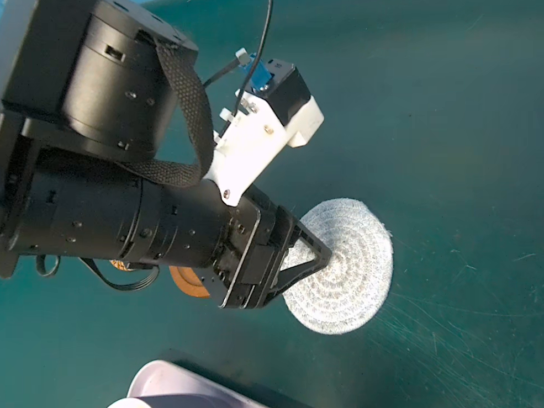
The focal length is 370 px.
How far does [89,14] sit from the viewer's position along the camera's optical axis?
0.165 meters

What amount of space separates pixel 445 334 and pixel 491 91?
0.616ft

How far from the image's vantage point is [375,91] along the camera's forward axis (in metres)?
0.352

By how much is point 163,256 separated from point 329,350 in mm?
155

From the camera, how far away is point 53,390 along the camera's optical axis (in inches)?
18.18

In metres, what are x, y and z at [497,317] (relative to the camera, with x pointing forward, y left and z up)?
(0.234, -0.157, -0.073)

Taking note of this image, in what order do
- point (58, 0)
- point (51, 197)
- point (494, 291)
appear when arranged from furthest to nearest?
point (494, 291) > point (51, 197) > point (58, 0)

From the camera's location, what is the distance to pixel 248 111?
24.1 cm

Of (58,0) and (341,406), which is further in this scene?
(341,406)

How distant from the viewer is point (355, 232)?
311mm

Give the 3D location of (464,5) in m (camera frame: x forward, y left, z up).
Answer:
(0.329, -0.179, 0.171)

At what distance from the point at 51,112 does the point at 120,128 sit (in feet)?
0.083

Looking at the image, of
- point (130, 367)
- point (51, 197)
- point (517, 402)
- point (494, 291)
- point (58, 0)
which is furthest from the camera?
point (130, 367)

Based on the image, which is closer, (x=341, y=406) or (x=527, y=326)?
(x=527, y=326)

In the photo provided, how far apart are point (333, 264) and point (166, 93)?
18.8cm

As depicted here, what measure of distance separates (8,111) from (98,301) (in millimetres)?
357

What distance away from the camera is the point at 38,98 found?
0.548ft

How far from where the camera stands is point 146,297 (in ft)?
1.405

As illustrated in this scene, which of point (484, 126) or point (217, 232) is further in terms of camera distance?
point (484, 126)

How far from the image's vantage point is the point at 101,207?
192mm

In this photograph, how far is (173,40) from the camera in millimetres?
173

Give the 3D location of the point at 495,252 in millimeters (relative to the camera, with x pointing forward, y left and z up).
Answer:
(249, -163, -33)

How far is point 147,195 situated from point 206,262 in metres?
0.059
